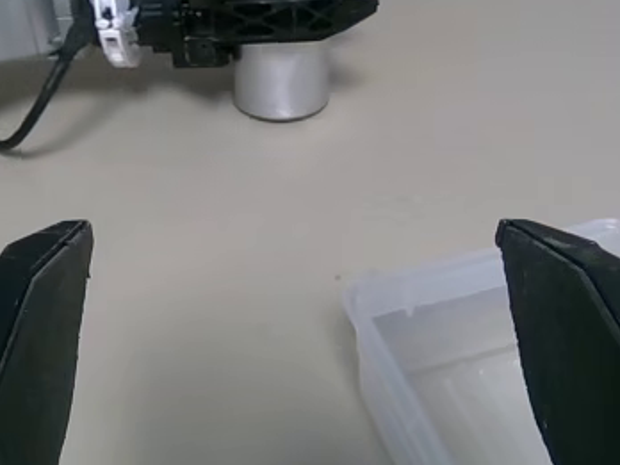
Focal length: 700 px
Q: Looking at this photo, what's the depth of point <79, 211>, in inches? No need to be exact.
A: Roughly 13 in
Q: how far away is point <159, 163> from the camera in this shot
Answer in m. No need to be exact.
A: Roughly 0.36 m
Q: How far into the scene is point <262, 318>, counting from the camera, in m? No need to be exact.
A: Roughly 0.28 m
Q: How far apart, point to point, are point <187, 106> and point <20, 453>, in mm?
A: Roughly 335 mm
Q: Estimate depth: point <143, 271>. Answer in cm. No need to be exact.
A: Roughly 30 cm
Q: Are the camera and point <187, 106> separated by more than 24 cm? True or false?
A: True
